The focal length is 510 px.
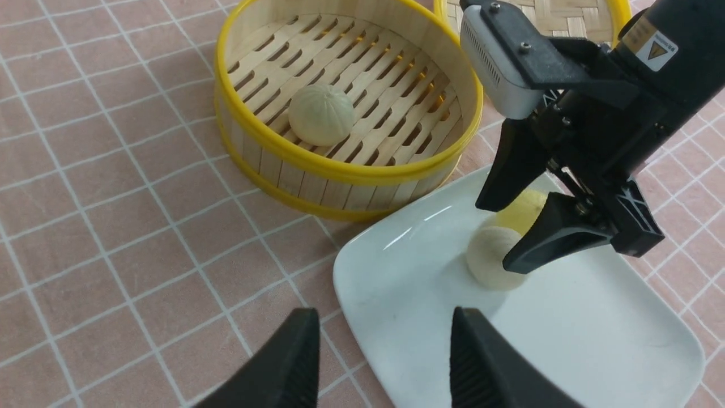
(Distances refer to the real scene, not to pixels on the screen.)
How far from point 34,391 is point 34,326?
0.132ft

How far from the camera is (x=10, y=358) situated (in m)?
0.309

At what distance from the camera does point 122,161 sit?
392 mm

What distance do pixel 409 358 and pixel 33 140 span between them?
0.321m

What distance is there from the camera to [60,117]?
15.74 inches

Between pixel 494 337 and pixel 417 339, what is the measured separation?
10.90 inches

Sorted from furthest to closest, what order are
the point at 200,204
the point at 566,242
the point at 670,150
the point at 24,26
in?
the point at 670,150 → the point at 24,26 → the point at 200,204 → the point at 566,242

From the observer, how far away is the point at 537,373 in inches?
3.50

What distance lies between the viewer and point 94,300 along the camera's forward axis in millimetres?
337

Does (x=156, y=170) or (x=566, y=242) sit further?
(x=156, y=170)

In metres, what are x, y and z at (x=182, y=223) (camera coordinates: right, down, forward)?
(-0.135, 0.010, 0.378)

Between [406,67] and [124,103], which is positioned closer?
[124,103]

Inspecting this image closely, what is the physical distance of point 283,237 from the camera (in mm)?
391

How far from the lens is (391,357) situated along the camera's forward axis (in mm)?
356

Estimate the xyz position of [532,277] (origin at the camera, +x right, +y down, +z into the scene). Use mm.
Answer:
(138, 55, 423)

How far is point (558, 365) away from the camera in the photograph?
15.35 inches

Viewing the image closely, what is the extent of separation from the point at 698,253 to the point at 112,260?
50.8 cm

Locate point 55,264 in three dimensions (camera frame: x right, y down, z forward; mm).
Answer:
(-207, 36, 343)

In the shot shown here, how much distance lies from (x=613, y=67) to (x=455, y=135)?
20.5cm

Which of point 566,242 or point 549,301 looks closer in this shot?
point 566,242

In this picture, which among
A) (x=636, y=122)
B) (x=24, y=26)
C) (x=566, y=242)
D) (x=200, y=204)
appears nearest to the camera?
(x=636, y=122)

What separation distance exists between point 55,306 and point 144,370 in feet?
0.237

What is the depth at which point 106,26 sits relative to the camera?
45.6cm
